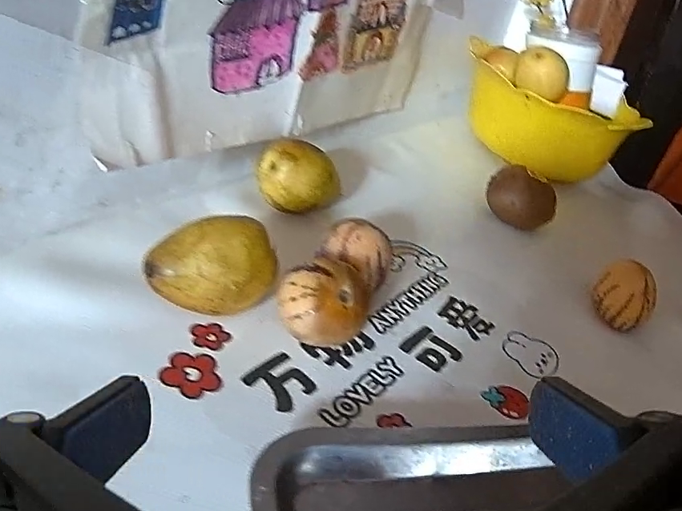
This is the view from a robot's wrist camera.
Measured from the camera, what are the coordinates of the small striped melon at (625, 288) along x right, y down, z forward? Please use metres. -> (0.211, 0.037, 0.403)
What translation vector, in metres, points from the camera to the yellow pear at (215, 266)? Axes: x right, y down, z forward. -> (-0.062, 0.014, 0.297)
xyz of the kiwi relative to the camera, in metres, axes x right, y down, z forward. -> (0.157, -0.032, 0.490)
